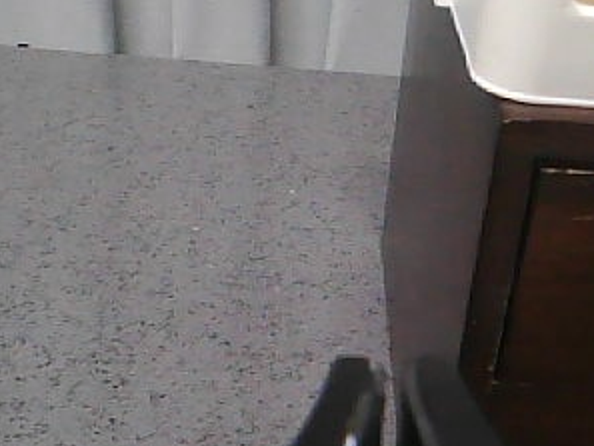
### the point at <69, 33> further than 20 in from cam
Yes

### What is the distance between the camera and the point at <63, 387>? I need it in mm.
About 480 mm.

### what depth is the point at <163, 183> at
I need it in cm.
63.8 cm, roughly.

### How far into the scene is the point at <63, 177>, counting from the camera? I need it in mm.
It's roughly 639 mm from the lens.

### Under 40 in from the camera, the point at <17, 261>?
Yes

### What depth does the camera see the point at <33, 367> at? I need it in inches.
Roughly 19.3 in.

